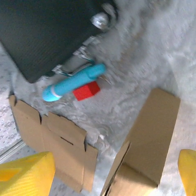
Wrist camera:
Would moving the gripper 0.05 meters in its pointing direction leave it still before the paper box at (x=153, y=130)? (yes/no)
Yes.
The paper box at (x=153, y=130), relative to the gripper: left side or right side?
Right.
